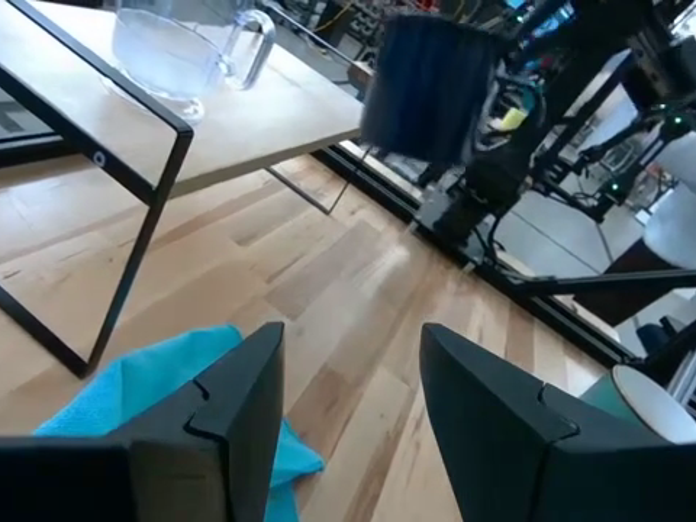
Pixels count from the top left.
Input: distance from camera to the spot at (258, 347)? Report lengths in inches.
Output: About 3.5 in
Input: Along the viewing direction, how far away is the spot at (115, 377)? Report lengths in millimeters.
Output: About 252 mm
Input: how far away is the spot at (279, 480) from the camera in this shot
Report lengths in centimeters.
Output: About 29.7 cm
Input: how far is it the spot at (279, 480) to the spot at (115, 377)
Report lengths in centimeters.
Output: About 12.3 cm
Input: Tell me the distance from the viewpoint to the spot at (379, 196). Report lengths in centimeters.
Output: About 78.1 cm
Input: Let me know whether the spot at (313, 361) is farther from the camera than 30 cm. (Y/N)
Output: Y
